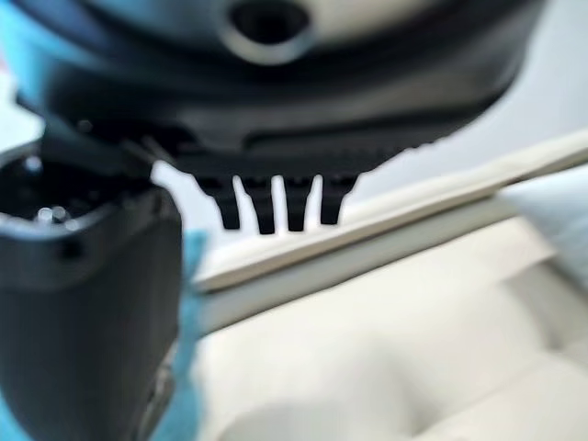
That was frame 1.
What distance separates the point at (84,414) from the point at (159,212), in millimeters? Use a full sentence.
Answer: The direct distance between the point at (84,414) and the point at (159,212) works out to 47 mm.
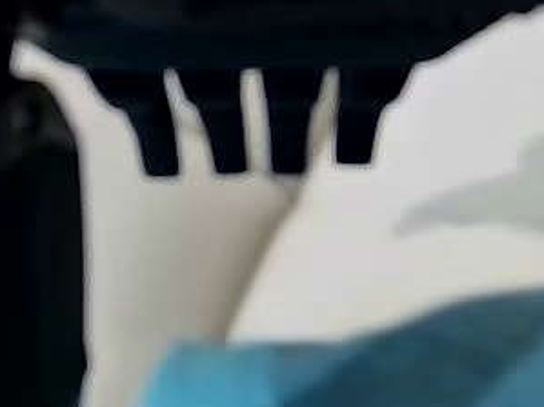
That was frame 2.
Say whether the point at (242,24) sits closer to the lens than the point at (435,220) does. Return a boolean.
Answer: true
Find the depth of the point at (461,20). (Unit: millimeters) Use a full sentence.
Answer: From the viewpoint of this photo, the point at (461,20) is 67 mm away.
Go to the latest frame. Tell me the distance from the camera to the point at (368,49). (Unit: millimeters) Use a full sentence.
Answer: The distance from the camera to the point at (368,49) is 76 mm.
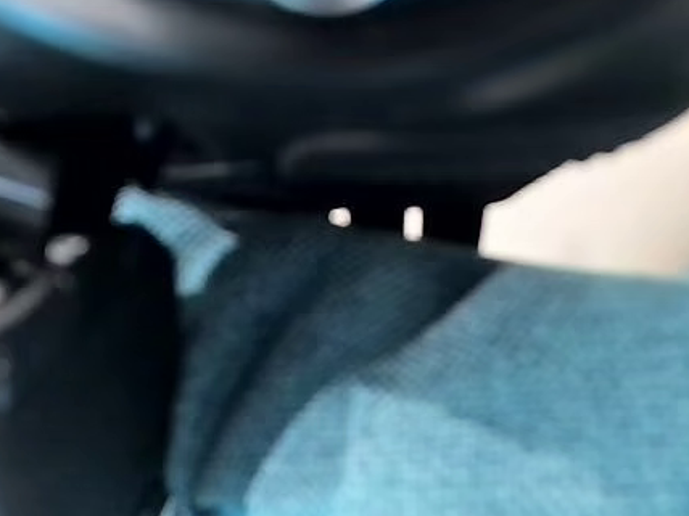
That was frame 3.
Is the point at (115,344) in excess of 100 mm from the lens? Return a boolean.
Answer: false
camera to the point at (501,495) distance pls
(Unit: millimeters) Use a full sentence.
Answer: The z-distance from the camera to the point at (501,495) is 80 mm.
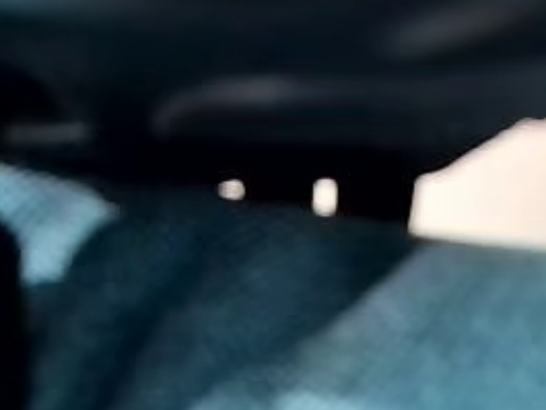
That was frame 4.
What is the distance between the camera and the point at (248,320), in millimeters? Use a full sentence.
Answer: The point at (248,320) lies at roughly 84 mm from the camera.
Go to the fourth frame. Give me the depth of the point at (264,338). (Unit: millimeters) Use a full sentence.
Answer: From the lens, the point at (264,338) is about 83 mm away.
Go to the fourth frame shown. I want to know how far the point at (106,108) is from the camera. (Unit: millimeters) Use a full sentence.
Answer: Seen from the camera, the point at (106,108) lies at a depth of 66 mm.
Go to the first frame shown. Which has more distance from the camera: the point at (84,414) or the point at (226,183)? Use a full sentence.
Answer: Seen from the camera, of the point at (226,183) and the point at (84,414) the further one is the point at (226,183).
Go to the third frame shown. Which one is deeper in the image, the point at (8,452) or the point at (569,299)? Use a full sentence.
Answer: Of the point at (569,299) and the point at (8,452), the one farther from the camera is the point at (569,299).
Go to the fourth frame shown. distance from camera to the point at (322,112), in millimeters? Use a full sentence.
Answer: The picture puts the point at (322,112) at a depth of 66 mm.
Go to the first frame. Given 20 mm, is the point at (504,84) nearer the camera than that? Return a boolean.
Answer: false
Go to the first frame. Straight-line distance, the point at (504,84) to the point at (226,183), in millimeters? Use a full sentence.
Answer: Between the point at (504,84) and the point at (226,183), the distance is 76 mm.
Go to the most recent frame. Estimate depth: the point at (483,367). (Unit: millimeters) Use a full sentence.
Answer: The camera is separated from the point at (483,367) by 80 mm.
